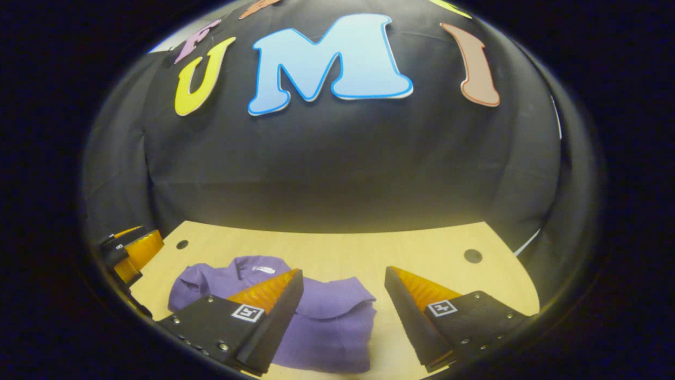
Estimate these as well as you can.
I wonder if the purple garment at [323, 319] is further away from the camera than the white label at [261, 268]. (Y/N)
N
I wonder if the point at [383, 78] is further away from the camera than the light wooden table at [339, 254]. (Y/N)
N
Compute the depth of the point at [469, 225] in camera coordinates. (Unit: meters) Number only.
0.390
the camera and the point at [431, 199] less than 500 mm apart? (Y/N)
Y
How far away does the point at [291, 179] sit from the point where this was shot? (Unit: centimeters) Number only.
38.4
